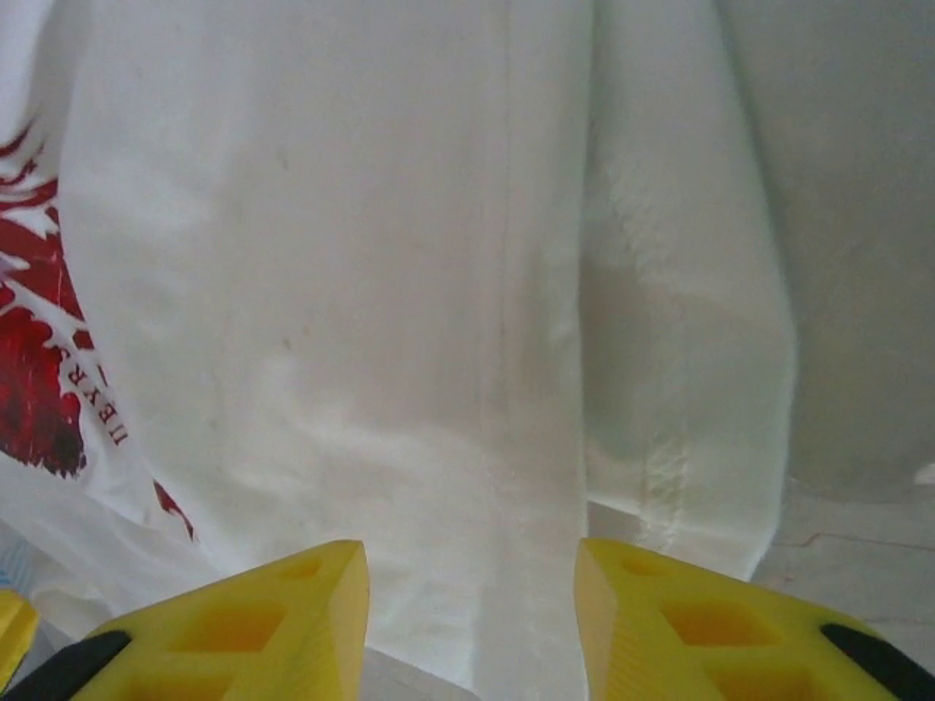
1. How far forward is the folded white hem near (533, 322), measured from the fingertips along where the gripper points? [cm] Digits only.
3.2
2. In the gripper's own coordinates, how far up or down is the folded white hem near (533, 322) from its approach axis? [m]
up by 0.030
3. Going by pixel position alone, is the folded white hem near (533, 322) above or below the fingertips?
above
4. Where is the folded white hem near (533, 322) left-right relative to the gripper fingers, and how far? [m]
right by 0.012
